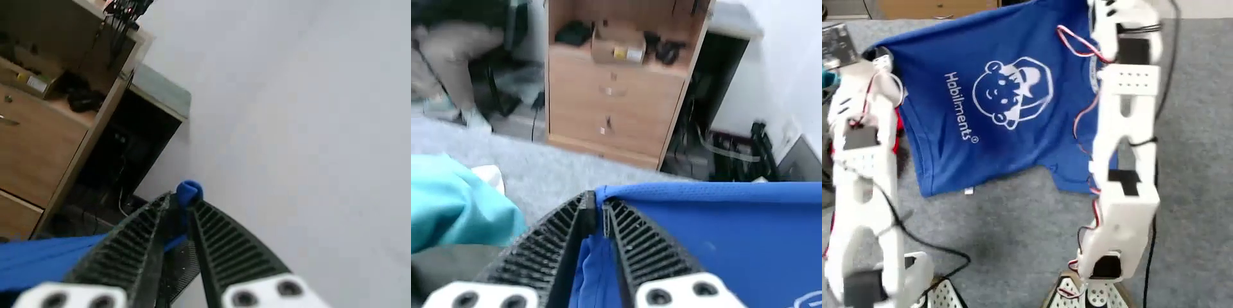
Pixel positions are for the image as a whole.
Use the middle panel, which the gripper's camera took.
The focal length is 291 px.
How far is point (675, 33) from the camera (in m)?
1.066
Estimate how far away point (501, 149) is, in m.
0.431
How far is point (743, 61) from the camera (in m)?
1.367
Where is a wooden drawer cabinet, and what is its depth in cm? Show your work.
Position in the image: (616, 96)
Endpoints: (546, 85), (687, 85)
Apparent size = 687 - 546 = 141 px
Physical size ≈ 49.9 cm
Depth = focal length × physical size / apparent size = 291 × 49.9 / 141 = 103.0 cm
